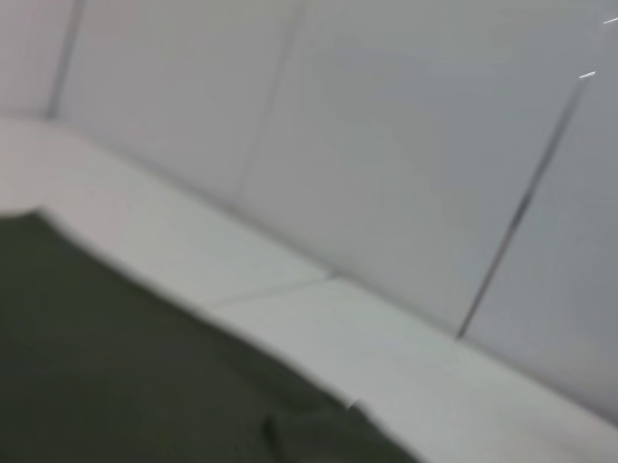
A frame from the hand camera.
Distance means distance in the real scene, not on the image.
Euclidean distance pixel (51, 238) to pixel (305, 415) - 33.7 centimetres.
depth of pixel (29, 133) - 104.2 centimetres.
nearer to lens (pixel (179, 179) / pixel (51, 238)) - Pixel (51, 238).
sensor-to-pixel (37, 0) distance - 102.5 centimetres.
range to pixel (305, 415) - 51.6 centimetres.
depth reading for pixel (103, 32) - 108.3 centimetres.
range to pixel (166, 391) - 49.2 centimetres.
